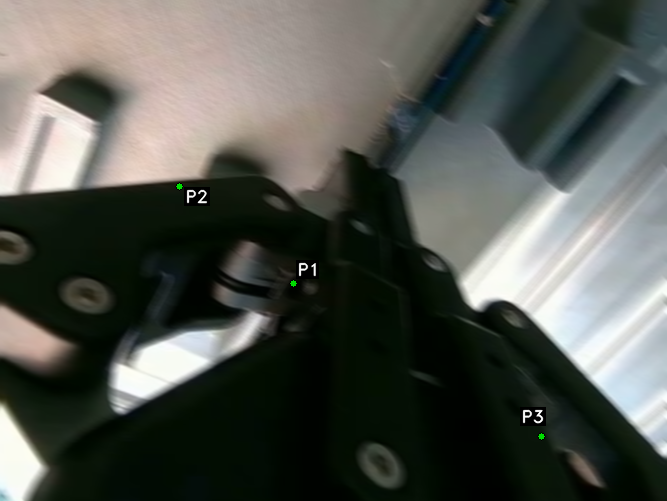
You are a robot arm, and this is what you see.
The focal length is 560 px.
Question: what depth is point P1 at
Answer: Approx. 116 millimeters.

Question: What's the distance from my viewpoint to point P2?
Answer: Approx. 106 millimeters.

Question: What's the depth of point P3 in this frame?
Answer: Approx. 85 millimeters.

